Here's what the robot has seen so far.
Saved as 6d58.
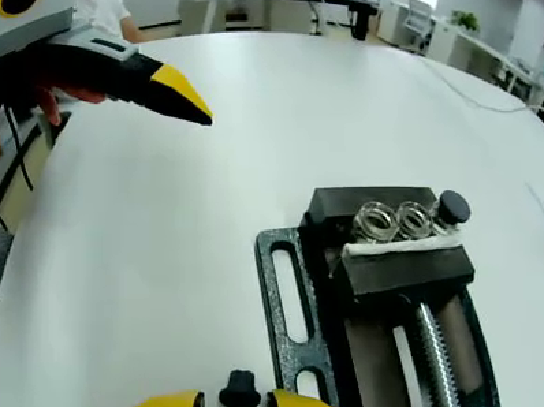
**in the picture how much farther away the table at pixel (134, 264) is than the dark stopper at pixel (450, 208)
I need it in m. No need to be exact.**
Approx. 0.03 m.

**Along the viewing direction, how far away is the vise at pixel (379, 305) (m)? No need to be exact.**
Approx. 0.11 m.

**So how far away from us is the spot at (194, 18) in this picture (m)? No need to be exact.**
Approx. 2.37 m.

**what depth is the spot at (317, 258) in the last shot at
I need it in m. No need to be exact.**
Approx. 0.15 m.

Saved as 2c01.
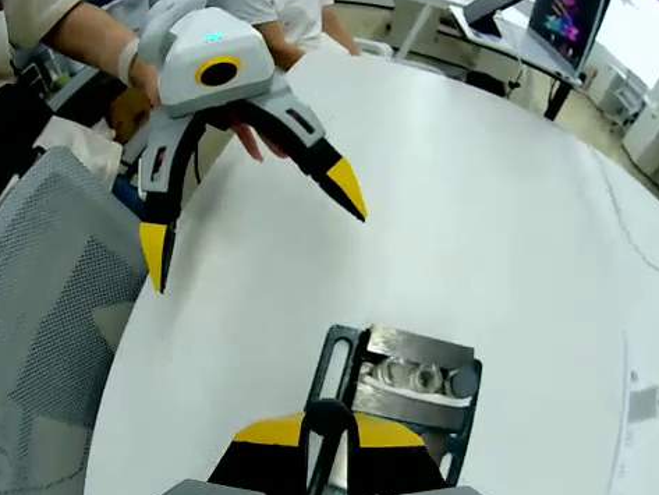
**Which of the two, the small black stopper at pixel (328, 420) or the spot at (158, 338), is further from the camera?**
The spot at (158, 338).

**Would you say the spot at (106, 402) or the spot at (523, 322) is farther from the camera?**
The spot at (523, 322).

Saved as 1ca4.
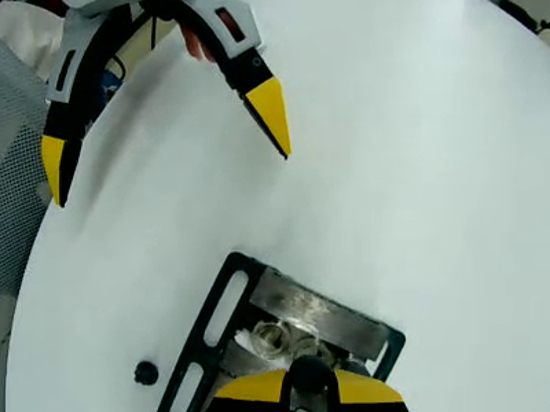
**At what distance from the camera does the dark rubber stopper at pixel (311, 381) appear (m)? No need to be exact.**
Approx. 0.11 m.

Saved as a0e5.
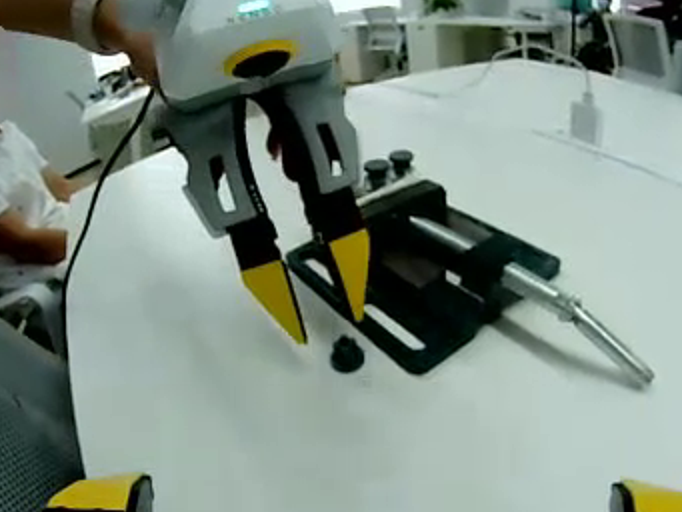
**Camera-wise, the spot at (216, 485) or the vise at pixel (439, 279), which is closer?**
The spot at (216, 485).

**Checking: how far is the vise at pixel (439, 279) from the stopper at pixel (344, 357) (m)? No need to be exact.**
Approx. 0.07 m.

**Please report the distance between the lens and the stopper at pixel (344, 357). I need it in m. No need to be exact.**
Approx. 0.22 m.

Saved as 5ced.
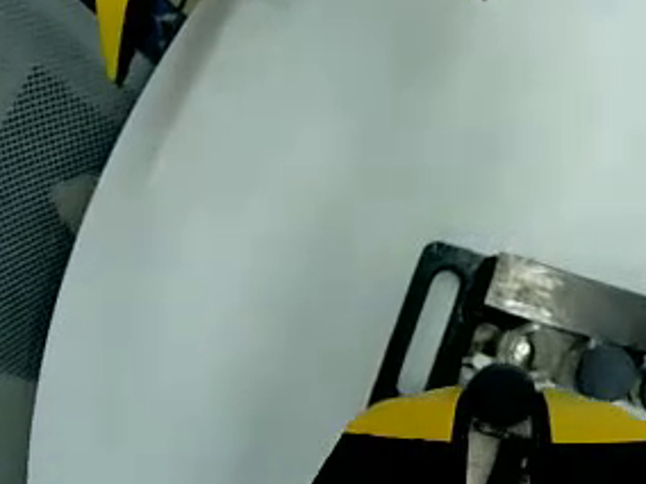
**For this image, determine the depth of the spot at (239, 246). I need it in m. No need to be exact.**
Approx. 0.23 m.

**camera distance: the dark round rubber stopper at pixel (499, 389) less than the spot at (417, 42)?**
Yes.

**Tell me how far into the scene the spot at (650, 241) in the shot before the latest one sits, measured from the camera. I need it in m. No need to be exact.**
Approx. 0.28 m.

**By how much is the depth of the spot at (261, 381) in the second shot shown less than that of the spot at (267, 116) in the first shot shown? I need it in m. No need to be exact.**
0.07 m.

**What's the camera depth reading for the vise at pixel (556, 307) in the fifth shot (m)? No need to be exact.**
Approx. 0.15 m.

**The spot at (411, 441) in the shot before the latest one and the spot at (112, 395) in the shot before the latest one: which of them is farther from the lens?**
The spot at (112, 395) in the shot before the latest one.

